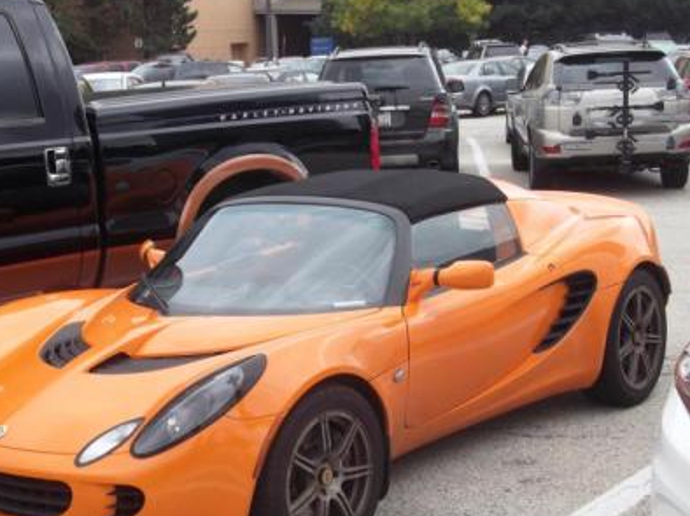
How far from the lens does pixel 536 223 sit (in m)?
5.40

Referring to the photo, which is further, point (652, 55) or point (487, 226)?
point (652, 55)

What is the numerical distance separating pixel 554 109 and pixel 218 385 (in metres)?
10.0

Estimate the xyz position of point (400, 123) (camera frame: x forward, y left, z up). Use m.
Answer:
(12.89, -0.63, 1.56)

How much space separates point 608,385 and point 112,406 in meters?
2.69

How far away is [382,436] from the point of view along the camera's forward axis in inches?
160

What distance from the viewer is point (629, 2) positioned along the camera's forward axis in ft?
243

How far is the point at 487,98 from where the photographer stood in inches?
1106

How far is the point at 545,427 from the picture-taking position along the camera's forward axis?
5.31 metres

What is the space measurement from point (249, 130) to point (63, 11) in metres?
49.7

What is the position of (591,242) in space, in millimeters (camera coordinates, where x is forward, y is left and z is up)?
(5334, -1166, 74)

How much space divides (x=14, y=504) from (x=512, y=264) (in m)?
2.48

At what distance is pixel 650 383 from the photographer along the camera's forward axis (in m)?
5.59

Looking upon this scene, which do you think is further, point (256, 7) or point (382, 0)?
point (256, 7)

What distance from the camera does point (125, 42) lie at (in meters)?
58.2

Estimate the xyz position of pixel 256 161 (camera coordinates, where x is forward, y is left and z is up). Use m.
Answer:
(6.81, 0.55, 0.60)

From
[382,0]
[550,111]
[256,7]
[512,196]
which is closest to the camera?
[512,196]

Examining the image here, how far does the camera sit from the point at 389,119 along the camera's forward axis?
12.9 meters

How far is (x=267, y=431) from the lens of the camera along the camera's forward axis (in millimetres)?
3617

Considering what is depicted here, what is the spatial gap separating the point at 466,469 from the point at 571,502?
52cm

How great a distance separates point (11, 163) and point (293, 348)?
99.1 inches

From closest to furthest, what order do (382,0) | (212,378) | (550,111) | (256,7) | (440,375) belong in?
1. (212,378)
2. (440,375)
3. (550,111)
4. (382,0)
5. (256,7)

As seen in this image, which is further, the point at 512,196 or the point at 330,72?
the point at 330,72
